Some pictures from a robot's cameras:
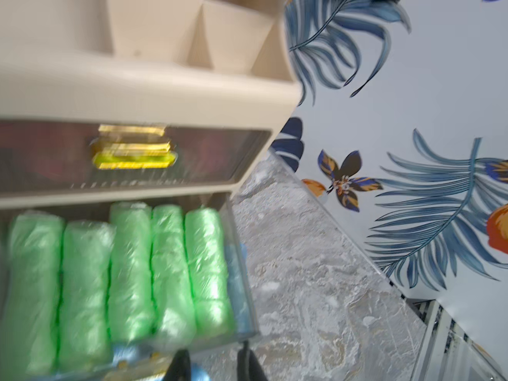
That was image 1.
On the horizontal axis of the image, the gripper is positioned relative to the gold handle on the right.
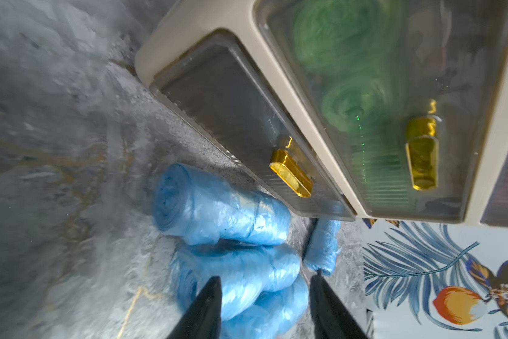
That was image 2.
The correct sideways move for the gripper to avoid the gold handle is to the left.
